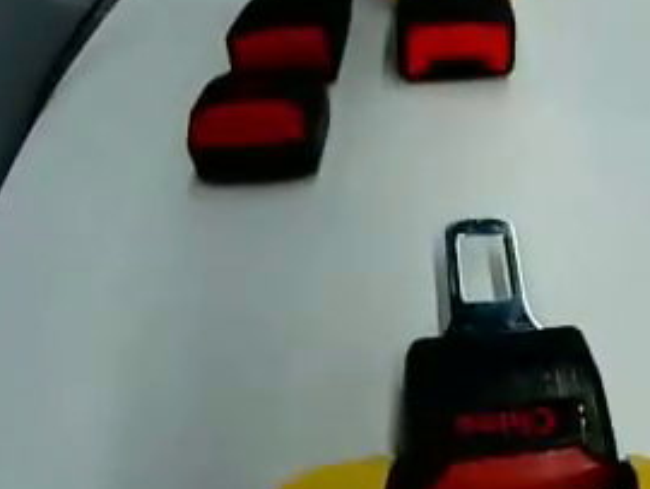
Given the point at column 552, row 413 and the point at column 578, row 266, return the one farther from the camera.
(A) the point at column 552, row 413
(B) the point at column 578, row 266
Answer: (B) the point at column 578, row 266
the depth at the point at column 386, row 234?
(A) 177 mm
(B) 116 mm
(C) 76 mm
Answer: (A) 177 mm
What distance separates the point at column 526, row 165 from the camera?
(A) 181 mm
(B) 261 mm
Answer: (A) 181 mm
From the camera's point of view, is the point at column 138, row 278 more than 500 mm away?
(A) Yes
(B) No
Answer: (B) No
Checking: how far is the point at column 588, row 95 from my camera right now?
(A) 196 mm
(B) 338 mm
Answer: (A) 196 mm
